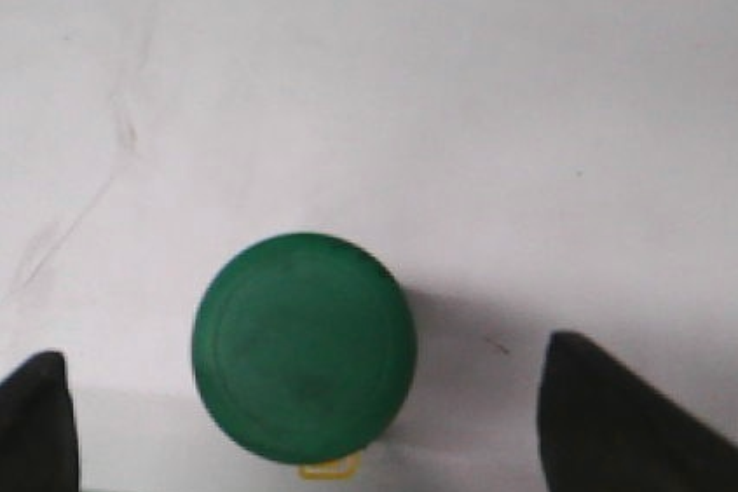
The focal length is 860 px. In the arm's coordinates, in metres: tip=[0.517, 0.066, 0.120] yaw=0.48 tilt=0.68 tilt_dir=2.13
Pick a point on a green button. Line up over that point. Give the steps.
Green button: pixel (302, 332)
Going straight down, the gripper lands at: (331, 417)
Error right in the image ≈ -0.004 m
Error up in the image ≈ 0.013 m
Image right, in the arm's axes = (cos(yaw), sin(yaw)) = (cos(0.48), sin(0.48)) = (0.887, 0.462)
Image up, in the arm's axes = (-sin(yaw), cos(yaw)) = (-0.462, 0.887)
Move = error right · image right + error up · image up = -0.004 · (0.887, 0.462) + 0.013 · (-0.462, 0.887) = (-0.010, 0.010) m
New position = tip + move = (0.517, 0.066) + (-0.010, 0.010) = (0.507, 0.076) m
Distance to move = √((-0.010)² + 0.010²) = 0.014 m
Lined up before moving (within 0.02 m)? 0.014 < 0.02, so yes
